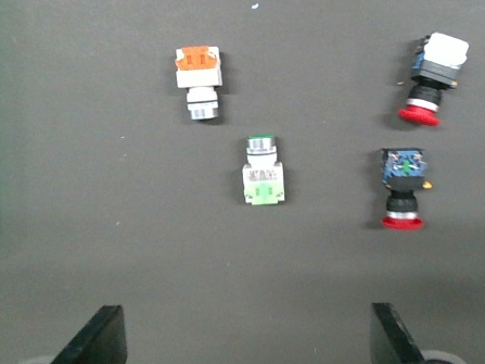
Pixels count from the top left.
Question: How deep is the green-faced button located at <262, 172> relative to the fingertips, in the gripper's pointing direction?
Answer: 224 millimetres

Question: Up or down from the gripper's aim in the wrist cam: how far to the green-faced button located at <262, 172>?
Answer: up: 44 millimetres

